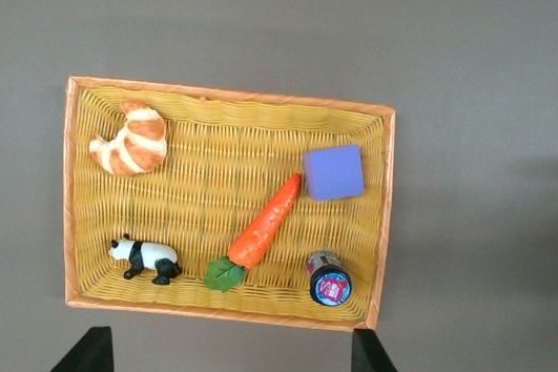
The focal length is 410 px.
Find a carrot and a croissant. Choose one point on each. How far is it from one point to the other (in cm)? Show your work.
Carrot: at (225, 273), depth ~ 52.8 cm
Croissant: at (139, 147), depth ~ 49.7 cm
Gap in the image plane ~ 19.0 cm
Depth gap = 52.8 - 49.7 = 3.1 cm
Distance = sqrt(gap in the image plane**2 + depth gap**2) = sqrt(19.0**2 + 3.1**2) = 19.3 cm
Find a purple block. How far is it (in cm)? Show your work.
Pixel: (332, 168)
Edges: (306, 177), (361, 169)
Size in pixels = sqrt((361 - 306)**2 + (177 - 169)**2) = 56 px
Actual size ~ 6.6 cm
Distance from the camera = focal length * actual size / size in pixels = 410 * 6.6 / 56 = 48.3 cm
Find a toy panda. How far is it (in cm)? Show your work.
Pixel: (152, 256)
Edges: (108, 251), (181, 271)
Size in pixels = sqrt((181 - 108)**2 + (271 - 251)**2) = 76 px
Actual size ~ 10.0 cm
Distance from the camera = focal length * actual size / size in pixels = 410 * 10.0 / 76 = 53.9 cm
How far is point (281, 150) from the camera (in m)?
0.55
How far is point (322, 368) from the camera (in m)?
0.59
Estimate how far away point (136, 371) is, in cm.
58.7
